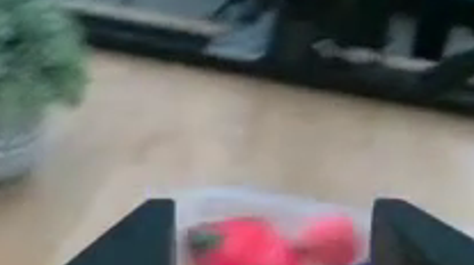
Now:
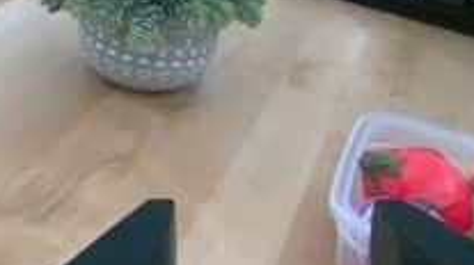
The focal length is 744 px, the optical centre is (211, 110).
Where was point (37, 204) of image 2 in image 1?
out of view
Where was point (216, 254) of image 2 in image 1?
out of view
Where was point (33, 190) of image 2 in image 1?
out of view
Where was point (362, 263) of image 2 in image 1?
out of view
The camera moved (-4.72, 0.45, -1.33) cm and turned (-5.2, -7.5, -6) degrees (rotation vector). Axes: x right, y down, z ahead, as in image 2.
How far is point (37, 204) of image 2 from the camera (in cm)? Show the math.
Match in image 1: out of view, so can't triangulate
Estimated depth ~ 37.1 cm
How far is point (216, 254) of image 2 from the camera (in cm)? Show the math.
Match in image 1: out of view, so can't triangulate
Estimated depth ~ 36.1 cm
